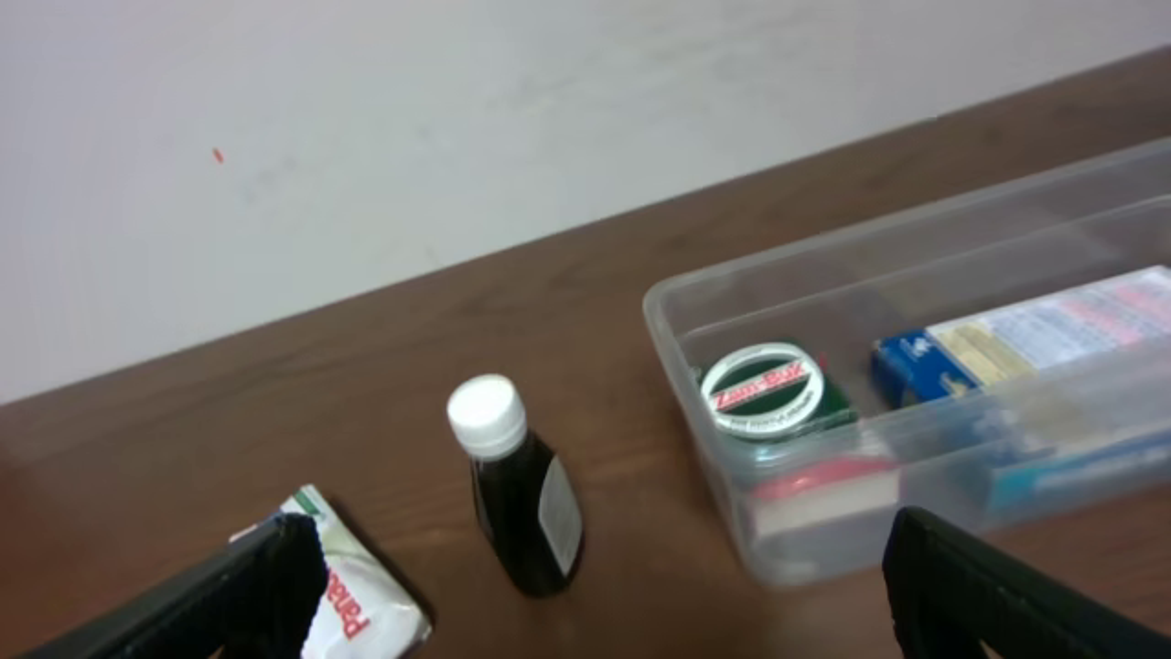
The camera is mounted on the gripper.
Prompt: Which object is larger in real-world size, the white cap near 485,409 or the bottle?
Response: the bottle

Prompt: in this photo, which way does the bottle have to slide to end up at the container near 1067,227: right or left?
Response: right

Prompt: State whether the container near 1067,227 lies to the right or left of the white cap near 485,409 as seen in the image.
Response: right

Prompt: Toward the bottle in the image: is the container near 1067,227 moved up or down?
Response: down

Prompt: Image-space vertical direction needed to move the container near 1067,227 onto the white cap near 485,409: up or down?
Response: down

